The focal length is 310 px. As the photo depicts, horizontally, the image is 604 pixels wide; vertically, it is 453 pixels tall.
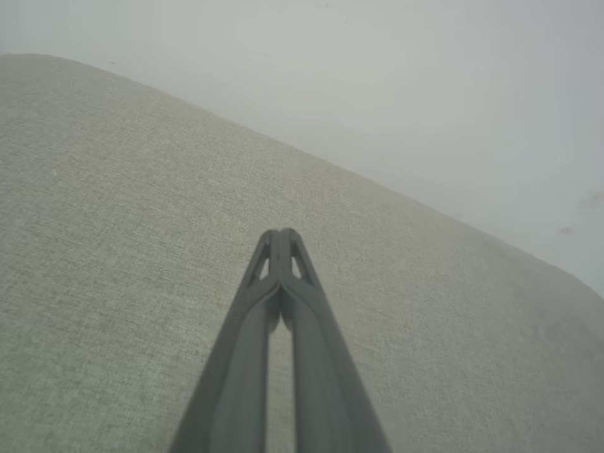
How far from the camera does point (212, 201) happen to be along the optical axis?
28.0 centimetres

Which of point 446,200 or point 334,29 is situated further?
point 446,200

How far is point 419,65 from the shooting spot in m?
0.572

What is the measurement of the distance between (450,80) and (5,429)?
71.8cm

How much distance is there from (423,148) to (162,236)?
0.601m

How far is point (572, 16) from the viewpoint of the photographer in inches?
20.16

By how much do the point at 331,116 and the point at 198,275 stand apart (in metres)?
0.513

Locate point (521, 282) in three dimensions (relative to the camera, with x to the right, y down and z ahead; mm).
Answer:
(298, 77, 428)

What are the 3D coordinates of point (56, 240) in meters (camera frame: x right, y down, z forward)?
(-0.158, 0.009, 0.190)

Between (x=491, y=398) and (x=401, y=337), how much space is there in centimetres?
8.7

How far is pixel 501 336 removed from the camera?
31.5 centimetres

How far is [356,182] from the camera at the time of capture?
44.6cm

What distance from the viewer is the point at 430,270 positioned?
347mm

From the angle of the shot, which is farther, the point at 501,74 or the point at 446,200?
the point at 446,200

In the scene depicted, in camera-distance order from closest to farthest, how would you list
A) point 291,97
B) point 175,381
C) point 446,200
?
1. point 175,381
2. point 291,97
3. point 446,200

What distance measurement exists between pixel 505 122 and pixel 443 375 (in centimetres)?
58.7

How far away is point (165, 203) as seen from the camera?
25.2 centimetres

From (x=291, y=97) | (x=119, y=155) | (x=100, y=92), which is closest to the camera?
(x=119, y=155)

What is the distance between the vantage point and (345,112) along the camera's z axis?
0.631 m

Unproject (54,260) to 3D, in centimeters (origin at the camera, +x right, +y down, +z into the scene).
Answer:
(-15.1, 2.1, 18.0)

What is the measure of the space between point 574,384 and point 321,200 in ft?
1.051

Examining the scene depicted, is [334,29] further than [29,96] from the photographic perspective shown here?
Yes

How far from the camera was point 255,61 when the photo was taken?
1.902 ft
